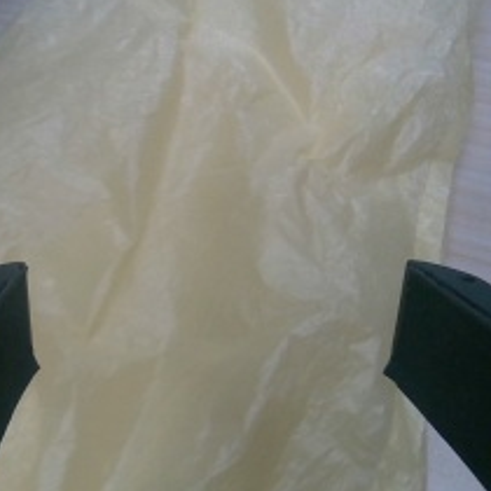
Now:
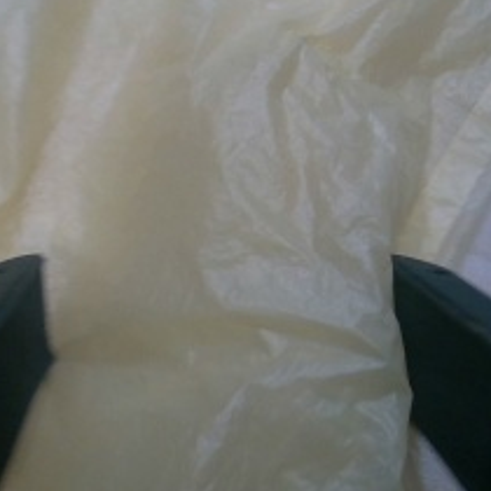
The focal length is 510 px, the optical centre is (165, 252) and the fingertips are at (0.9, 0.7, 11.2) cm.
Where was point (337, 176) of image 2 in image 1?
[334, 232]
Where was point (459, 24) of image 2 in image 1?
[401, 146]
